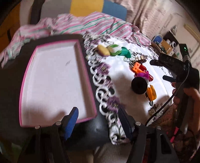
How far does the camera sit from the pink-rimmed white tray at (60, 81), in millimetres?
About 198 mm.
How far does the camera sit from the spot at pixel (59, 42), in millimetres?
About 247 mm.
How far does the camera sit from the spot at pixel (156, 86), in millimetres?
About 310 mm.
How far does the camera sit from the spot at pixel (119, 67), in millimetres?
About 286 mm.
